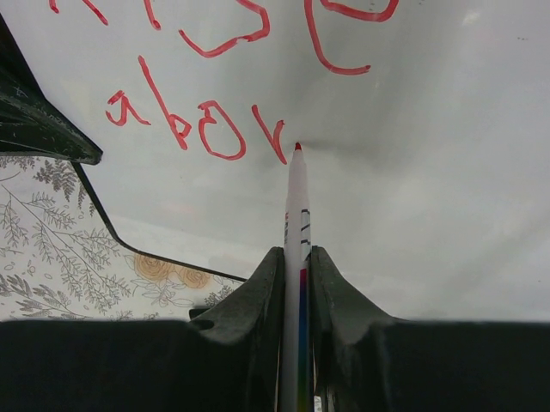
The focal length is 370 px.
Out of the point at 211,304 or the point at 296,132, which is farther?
the point at 211,304

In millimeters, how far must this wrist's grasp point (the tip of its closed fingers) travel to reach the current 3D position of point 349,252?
110

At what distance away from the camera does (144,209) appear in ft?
0.881

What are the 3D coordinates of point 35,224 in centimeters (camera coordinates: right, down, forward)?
(-22.8, 1.8, 36.7)

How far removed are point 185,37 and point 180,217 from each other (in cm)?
14.3

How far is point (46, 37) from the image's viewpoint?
0.166m

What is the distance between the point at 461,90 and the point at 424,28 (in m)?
0.029

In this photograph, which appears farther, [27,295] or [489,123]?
[27,295]

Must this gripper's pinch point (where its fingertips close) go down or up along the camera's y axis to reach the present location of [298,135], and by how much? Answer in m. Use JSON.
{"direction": "up", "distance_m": 0.053}

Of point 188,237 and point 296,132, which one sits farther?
point 188,237

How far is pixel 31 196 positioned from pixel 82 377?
39.7 centimetres

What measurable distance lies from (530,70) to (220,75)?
4.61 inches

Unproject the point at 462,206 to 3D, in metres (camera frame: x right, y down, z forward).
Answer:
(0.096, 0.000, 0.184)

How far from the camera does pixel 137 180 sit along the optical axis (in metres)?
0.241

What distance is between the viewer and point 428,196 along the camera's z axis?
0.605 ft

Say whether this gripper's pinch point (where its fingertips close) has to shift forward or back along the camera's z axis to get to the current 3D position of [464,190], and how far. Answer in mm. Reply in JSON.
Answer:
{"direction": "forward", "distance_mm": 25}

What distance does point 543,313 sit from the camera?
0.819 feet

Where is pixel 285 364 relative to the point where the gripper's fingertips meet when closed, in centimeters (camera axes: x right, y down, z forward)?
(-0.6, 2.2, -5.0)

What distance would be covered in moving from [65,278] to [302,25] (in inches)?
13.59

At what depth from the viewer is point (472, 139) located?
15.0cm

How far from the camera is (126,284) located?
14.33 inches

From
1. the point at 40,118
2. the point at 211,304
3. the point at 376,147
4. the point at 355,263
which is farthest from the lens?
the point at 211,304

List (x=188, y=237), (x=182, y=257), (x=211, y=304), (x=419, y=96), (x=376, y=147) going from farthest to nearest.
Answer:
(x=211, y=304) > (x=182, y=257) > (x=188, y=237) > (x=376, y=147) > (x=419, y=96)

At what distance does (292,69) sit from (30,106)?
13.4cm

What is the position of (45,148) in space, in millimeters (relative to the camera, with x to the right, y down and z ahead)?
(-127, -32, 215)

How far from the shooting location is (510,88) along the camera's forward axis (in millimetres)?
128

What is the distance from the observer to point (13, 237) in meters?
0.371
